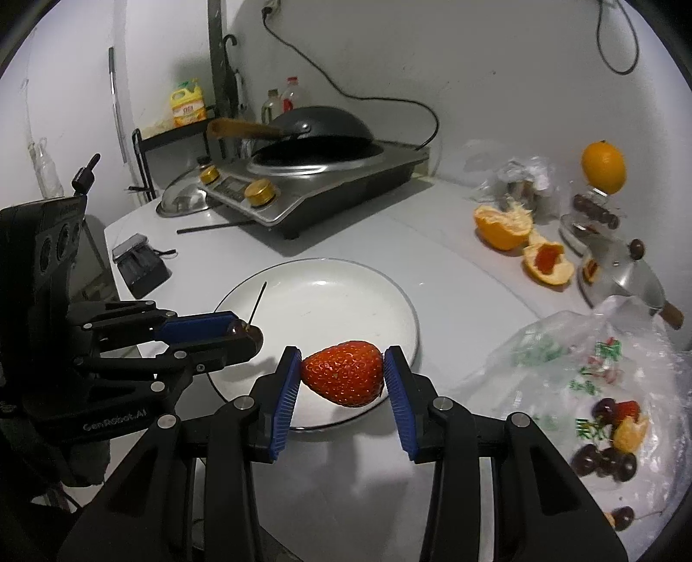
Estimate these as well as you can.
between the spot at pixel (355, 388) and the spot at pixel (504, 175) which is further from camera
=> the spot at pixel (504, 175)
The strawberry at (343, 379) closer than 0.061 m to the lens?
=> no
Tell me how far into the scene the spot at pixel (331, 181) sits, measured from the camera.
=> 0.353 m
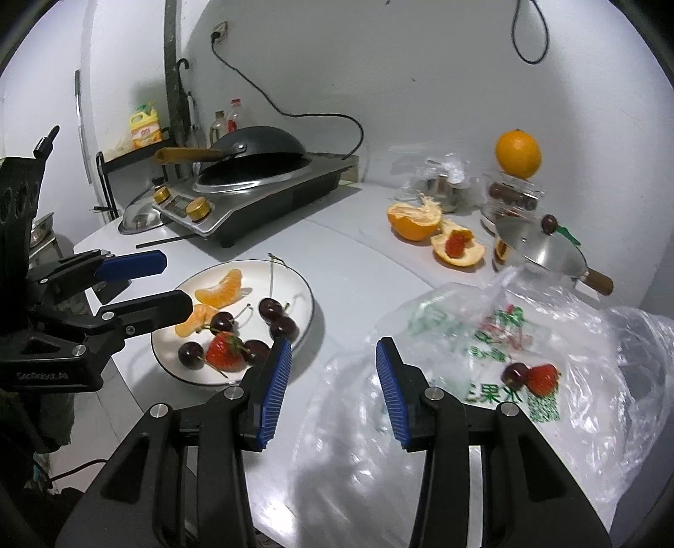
between the strawberry at (541, 378) and the white plate at (270, 274) which is further from camera
=> the white plate
The spot at pixel (219, 407) closer than 0.15 m to the lens?
=> yes
Tell me how far into the scene the cherry at (516, 374) sits, measured from the camera.
=> 0.188 m
